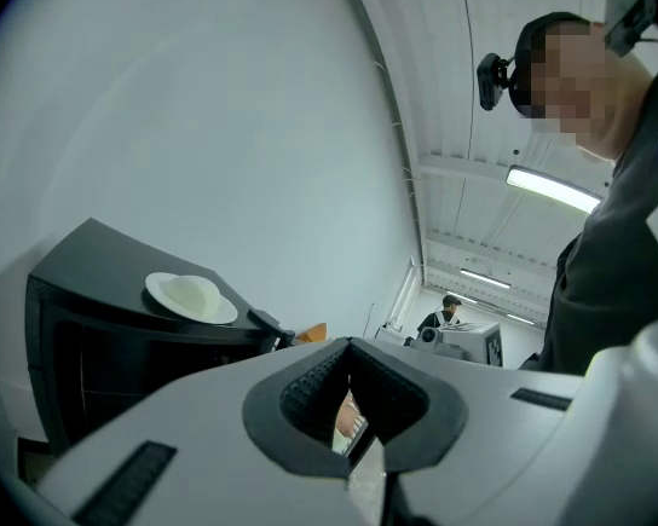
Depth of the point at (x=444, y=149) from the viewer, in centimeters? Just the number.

145.8

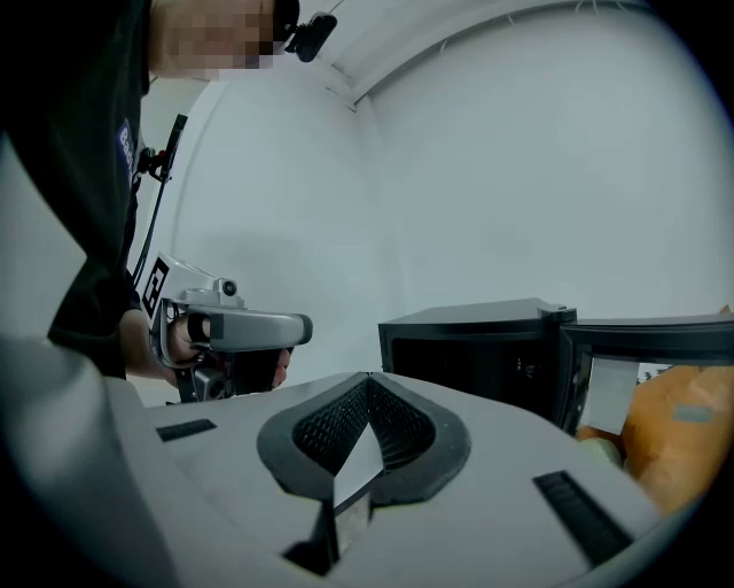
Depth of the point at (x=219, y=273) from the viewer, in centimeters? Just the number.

43.0

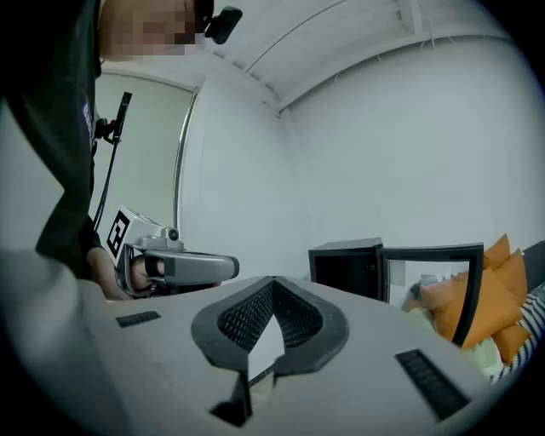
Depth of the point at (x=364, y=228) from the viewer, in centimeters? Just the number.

88.6

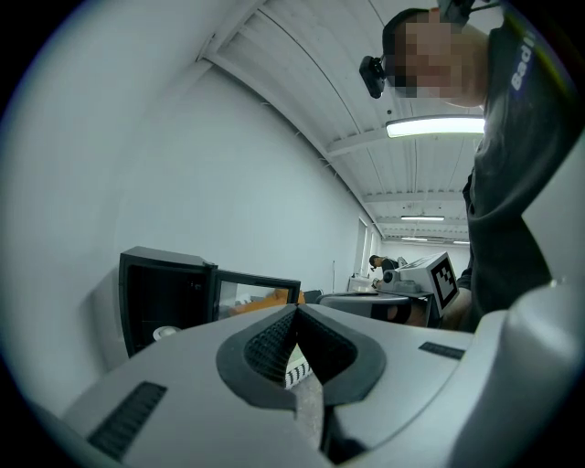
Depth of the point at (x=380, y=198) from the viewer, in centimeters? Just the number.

276.3

